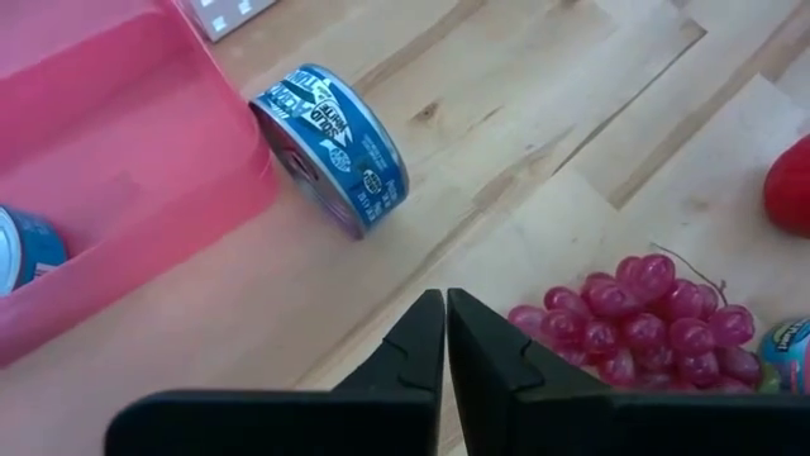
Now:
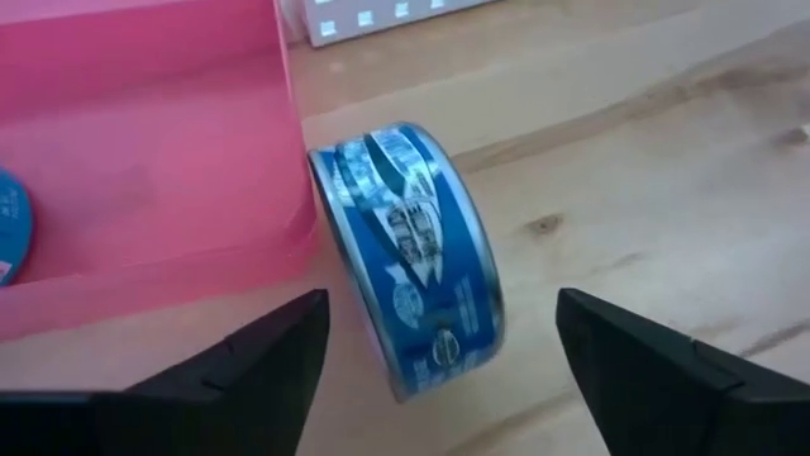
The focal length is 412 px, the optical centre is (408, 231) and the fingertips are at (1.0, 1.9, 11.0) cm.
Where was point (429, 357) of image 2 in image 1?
[365, 190]
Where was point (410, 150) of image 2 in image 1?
[310, 77]
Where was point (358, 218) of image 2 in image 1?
[294, 122]
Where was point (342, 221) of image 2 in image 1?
[285, 126]
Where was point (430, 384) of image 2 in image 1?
[375, 213]
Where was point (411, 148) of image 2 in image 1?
[311, 76]
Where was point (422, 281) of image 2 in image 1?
[342, 144]
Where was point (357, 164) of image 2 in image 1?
[282, 95]
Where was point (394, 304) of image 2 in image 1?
[332, 162]
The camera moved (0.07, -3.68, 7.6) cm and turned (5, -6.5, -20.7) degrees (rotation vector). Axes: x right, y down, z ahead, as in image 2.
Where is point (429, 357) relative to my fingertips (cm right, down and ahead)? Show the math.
Same point in image 1: (365, 190)
Lens distortion: small
With the camera's turn undone = (365, 190) rotated by (-5, 6.5, 20.7) degrees = (422, 221)
Disparity in y = 221 - 357 = -136 px
Pixels from centre = 221 - 231 = -10 px
Depth = (focal length * move down - pixels from centre * move ahead) / disparity = (412 * (-3.68) - (-10) * 7.6) / (-136) = (-1516.16 - (-76)) / (-136) = -1440.16 / (-136) = 10.6 cm
Right of the camera = (x - centre x) * depth / focal length = (429 - 408) * 10.6 / 412 = 0.5 cm
Down from the camera = (y - centre y) * depth / focal length = (357 - 231) * 10.6 / 412 = 3.2 cm
Offset = (right, down, depth) - fingertips = (0.5, 3.2, 10.6) - (1.0, 1.9, 11.0) = (-0.5, 1.3, -0.4) cm
If I closed now, would that point be between the fingertips? maybe
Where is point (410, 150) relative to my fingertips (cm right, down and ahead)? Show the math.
Same point in image 1: (310, 77)
Lens distortion: small
With the camera's turn undone = (310, 77) rotated by (-5, 6.5, 20.7) degrees = (411, 103)
Disparity in y = 103 - 150 = -47 px
Pixels from centre = 103 - 231 = -128 px
Depth = (focal length * move down - pixels from centre * move ahead) / disparity = (412 * (-3.68) - (-128) * 7.6) / (-47) = (-1516.16 - (-972.8)) / (-47) = -543.36 / (-47) = 11.6 cm
Right of the camera = (x - centre x) * depth / focal length = (410 - 408) * 11.6 / 412 = 0.1 cm
Down from the camera = (y - centre y) * depth / focal length = (150 - 231) * 11.6 / 412 = -2.3 cm
Offset = (right, down, depth) - fingertips = (0.1, -2.3, 11.6) - (1.0, 1.9, 11.0) = (-0.9, -4.2, 0.6) cm
If I closed now, would that point be between the fingertips? no
